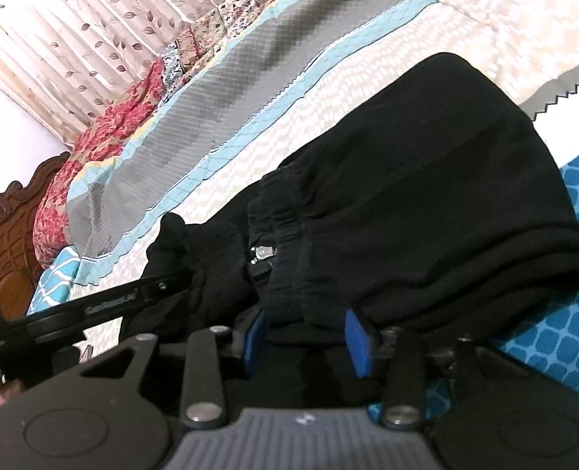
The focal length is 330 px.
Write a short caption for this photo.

Gripper reaching towards black clothing on a bed

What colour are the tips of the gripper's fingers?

The gripper's fingertips are blue.

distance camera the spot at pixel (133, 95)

1149 millimeters

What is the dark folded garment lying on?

A patterned bedspread

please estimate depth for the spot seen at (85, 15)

1057 millimeters

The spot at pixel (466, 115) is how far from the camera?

161 millimeters

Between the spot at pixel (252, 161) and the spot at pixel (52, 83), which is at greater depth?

The spot at pixel (52, 83)

